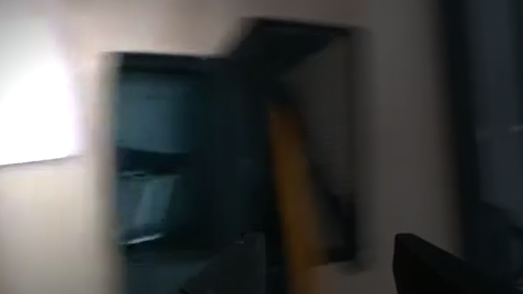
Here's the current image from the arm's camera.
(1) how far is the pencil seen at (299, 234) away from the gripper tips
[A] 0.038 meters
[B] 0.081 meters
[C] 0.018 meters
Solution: [B]
